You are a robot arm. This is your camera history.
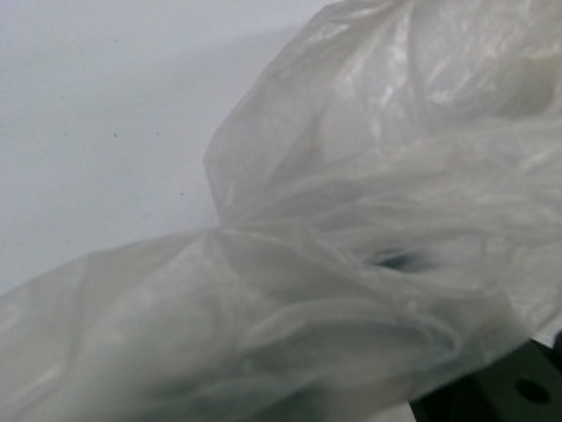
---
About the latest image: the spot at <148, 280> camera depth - 8.4 centimetres.
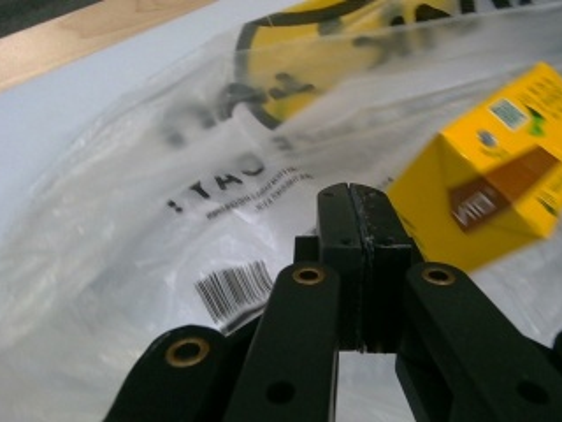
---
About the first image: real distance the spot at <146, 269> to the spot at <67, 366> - 2.3 centimetres.
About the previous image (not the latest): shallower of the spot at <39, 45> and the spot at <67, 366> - The spot at <67, 366>.
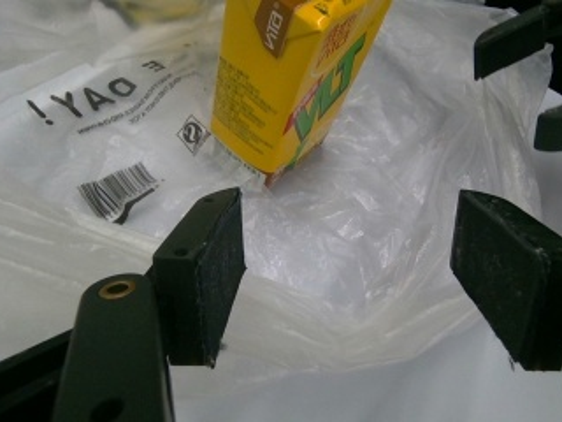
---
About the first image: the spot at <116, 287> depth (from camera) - 8.2 centimetres.
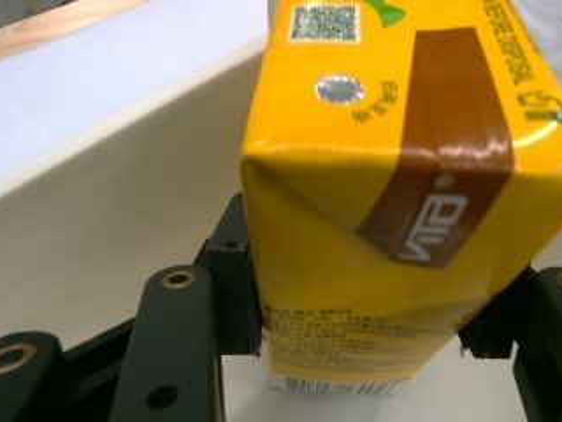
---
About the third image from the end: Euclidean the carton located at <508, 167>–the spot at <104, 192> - 17.6 centimetres.
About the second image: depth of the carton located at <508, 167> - 10.0 centimetres.
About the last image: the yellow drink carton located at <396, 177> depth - 4.3 centimetres.
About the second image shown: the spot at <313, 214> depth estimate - 19.8 centimetres.
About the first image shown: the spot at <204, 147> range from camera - 11.5 centimetres.
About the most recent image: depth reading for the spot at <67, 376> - 6.4 centimetres.
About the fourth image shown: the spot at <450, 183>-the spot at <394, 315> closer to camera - The spot at <450, 183>.
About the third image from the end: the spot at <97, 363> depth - 16.0 centimetres.
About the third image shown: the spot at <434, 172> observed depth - 24.8 centimetres.
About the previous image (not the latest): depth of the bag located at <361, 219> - 21.9 centimetres.
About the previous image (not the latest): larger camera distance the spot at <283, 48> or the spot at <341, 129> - The spot at <341, 129>.
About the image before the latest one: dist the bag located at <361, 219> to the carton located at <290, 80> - 10.1 centimetres.
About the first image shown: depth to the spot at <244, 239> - 8.9 centimetres.
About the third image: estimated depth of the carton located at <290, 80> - 14.6 centimetres.
